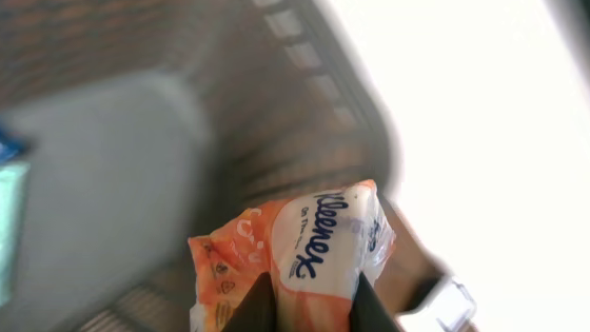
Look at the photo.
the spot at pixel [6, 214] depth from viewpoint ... 33.2 cm
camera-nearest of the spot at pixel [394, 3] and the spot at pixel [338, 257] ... The spot at pixel [338, 257]
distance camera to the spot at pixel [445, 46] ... 49.6 cm
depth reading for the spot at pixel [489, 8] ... 44.4 cm
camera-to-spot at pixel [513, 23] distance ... 43.6 cm
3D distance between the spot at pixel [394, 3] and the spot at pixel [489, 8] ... 13.1 cm
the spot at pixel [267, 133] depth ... 42.5 cm
